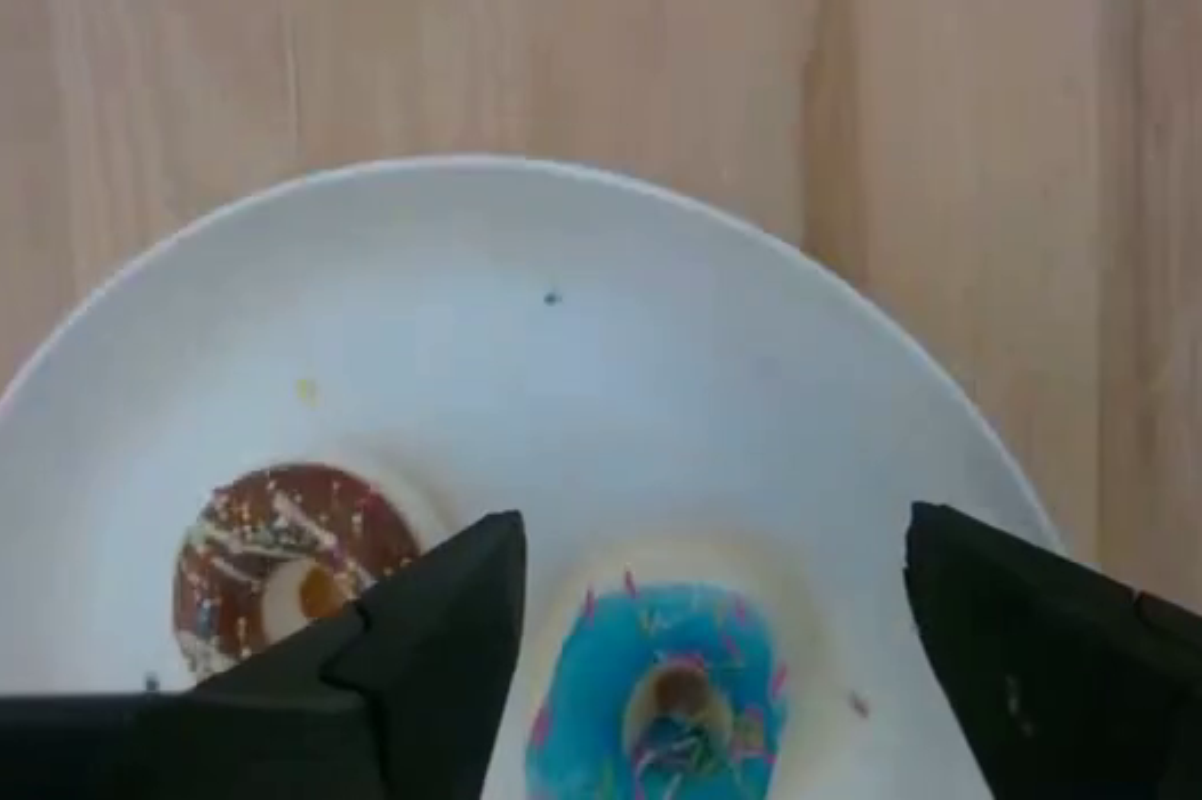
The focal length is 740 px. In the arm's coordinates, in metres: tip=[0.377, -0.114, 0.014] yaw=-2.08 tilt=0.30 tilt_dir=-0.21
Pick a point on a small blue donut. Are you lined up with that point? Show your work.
Small blue donut: at (670, 691)
Spot straight below the gripper: (709, 502)
Offset right in the image ≈ -0.006 m
Offset up in the image ≈ -0.025 m
Image right, in the arm's axes = (cos(yaw), sin(yaw)) = (cos(-2.08), sin(-2.08)) = (-0.487, -0.873)
Image up, in the arm's axes = (-sin(yaw), cos(yaw)) = (0.873, -0.487)
Move = offset right · image right + offset up · image up = -0.006 · (-0.487, -0.873) + (-0.025) · (0.873, -0.487) = (-0.019, 0.017) m
Goal = tip + move = (0.377, -0.114) + (-0.019, 0.017) = (0.358, -0.097) m
Length of the move = √((-0.019)² + 0.017²) = 0.025 m
Lined up (within 0.02 m)? 0.025 ≥ 0.02, so no
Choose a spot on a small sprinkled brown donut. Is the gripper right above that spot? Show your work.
Small sprinkled brown donut: at (295, 558)
Spot straight below the gripper: (709, 502)
Offset right in the image ≈ -0.065 m
Offset up in the image ≈ -0.008 m
Image right, in the arm's axes = (cos(yaw), sin(yaw)) = (cos(-2.08), sin(-2.08)) = (-0.487, -0.873)
Image up, in the arm's axes = (-sin(yaw), cos(yaw)) = (0.873, -0.487)
Move = offset right · image right + offset up · image up = -0.065 · (-0.487, -0.873) + (-0.008) · (0.873, -0.487) = (0.025, 0.061) m
Goal = tip + move = (0.377, -0.114) + (0.025, 0.061) = (0.402, -0.053) m
Length of the move = √(0.025² + 0.061²) = 0.066 m
Lined up (within 0.02 m)? 0.066 ≥ 0.02, so no
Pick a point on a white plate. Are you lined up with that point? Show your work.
White plate: at (593, 300)
Spot straight below the gripper: (709, 502)
Offset right in the image ≈ -0.020 m
Offset up in the image ≈ 0.034 m
Image right, in the arm's axes = (cos(yaw), sin(yaw)) = (cos(-2.08), sin(-2.08)) = (-0.487, -0.873)
Image up, in the arm's axes = (-sin(yaw), cos(yaw)) = (0.873, -0.487)
Move = offset right · image right + offset up · image up = -0.020 · (-0.487, -0.873) + 0.034 · (0.873, -0.487) = (0.039, 0.001) m
Goal = tip + move = (0.377, -0.114) + (0.039, 0.001) = (0.416, -0.113) m
Length of the move = √(0.039² + 0.001²) = 0.039 m
Lined up (within 0.02 m)? 0.039 ≥ 0.02, so no
